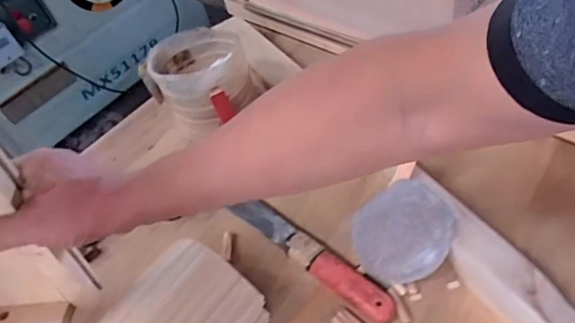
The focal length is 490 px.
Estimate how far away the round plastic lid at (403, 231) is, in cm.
56.1
